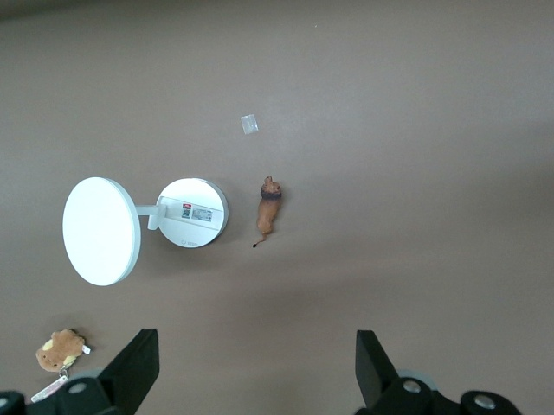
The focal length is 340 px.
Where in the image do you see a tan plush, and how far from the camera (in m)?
(61, 350), 0.607 meters
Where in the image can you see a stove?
No stove in view
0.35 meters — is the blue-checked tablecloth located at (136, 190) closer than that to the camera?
Blue-checked tablecloth not found
